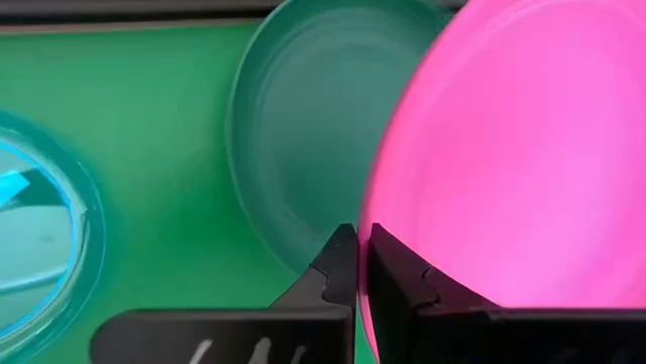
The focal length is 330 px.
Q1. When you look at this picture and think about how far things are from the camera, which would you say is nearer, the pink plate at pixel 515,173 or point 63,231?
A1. pink plate at pixel 515,173

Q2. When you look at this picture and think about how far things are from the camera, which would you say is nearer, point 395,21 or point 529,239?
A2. point 529,239

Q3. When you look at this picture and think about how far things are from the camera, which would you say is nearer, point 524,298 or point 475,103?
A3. point 475,103

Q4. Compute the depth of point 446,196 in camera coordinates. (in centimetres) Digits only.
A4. 13.1

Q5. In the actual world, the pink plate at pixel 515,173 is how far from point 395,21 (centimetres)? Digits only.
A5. 18.7

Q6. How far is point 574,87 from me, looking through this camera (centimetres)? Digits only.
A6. 13.8

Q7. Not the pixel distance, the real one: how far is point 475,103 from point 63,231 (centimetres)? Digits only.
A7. 23.6

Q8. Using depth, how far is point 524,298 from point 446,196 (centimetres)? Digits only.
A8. 7.1

